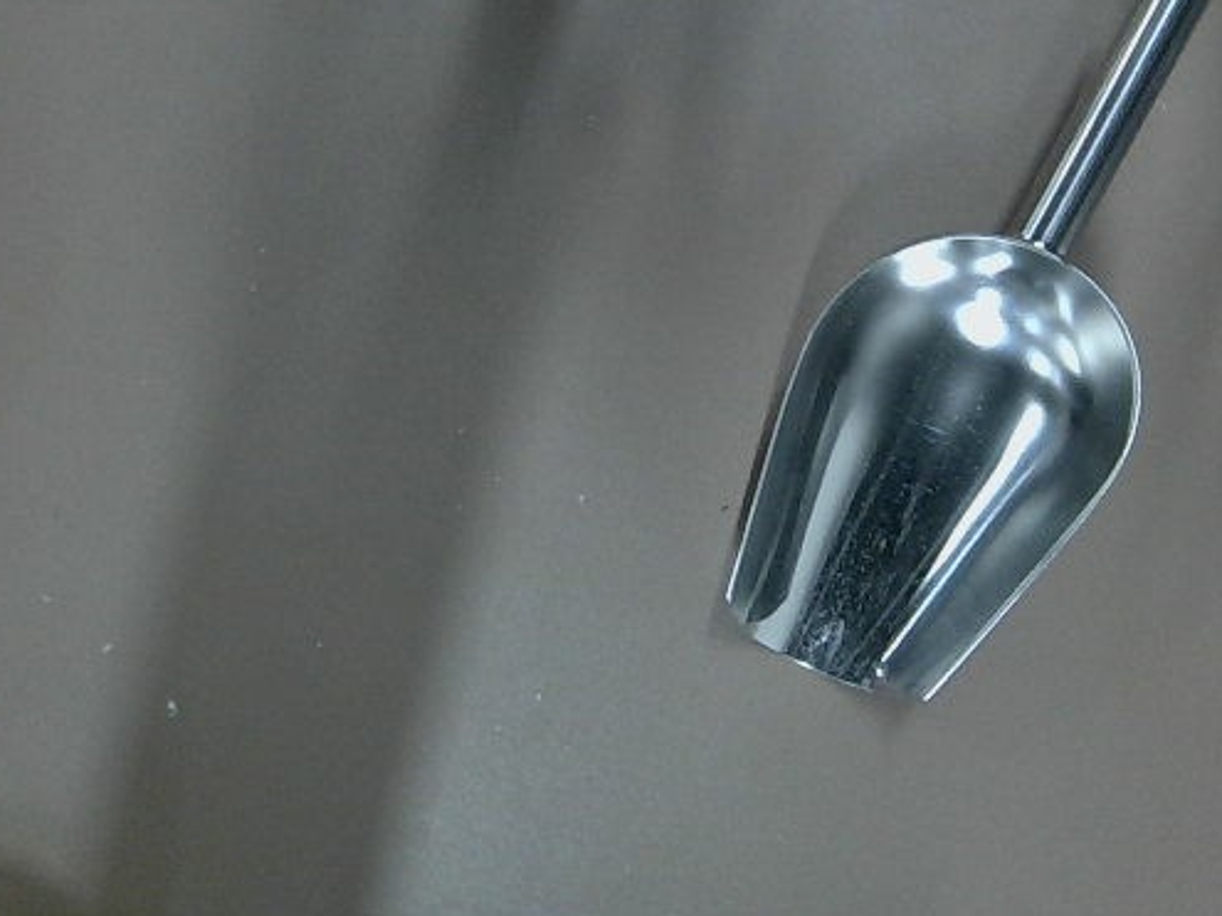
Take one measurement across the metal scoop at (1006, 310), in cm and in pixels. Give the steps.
Actual size ≈ 7.9 cm
Edge pixels: (923, 242), (1137, 418)
Size in pixels = √((1137 − 923)² + (418 − 242)²) = 277 px
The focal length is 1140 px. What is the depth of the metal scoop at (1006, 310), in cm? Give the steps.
Depth = focal length × actual size / size in pixels = 1140 × 7.9 / 277 = 32.5 cm
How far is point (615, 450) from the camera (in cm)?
36.0
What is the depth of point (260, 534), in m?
0.35
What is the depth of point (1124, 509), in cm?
36.7
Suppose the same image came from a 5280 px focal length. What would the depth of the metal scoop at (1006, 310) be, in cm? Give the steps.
Depth = focal length × actual size / size in pixels = 5280 × 7.9 / 277 = 150.6 cm
